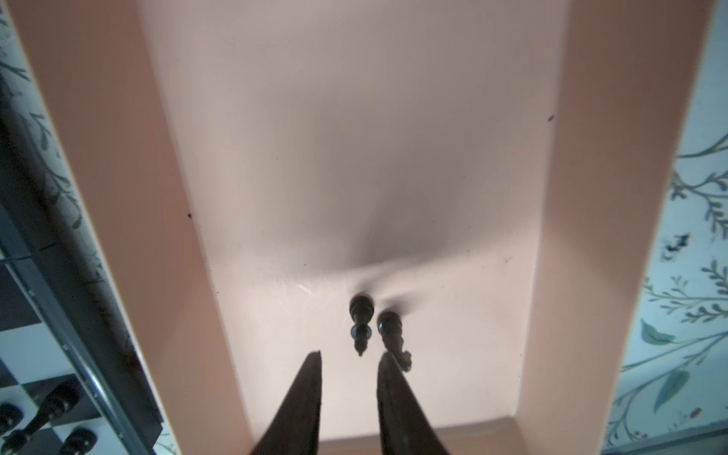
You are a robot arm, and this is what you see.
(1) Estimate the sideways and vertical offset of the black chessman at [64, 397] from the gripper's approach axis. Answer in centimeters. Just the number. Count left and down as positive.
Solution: [+13.4, +3.6]
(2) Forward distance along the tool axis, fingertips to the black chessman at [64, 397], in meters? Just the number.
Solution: 0.012
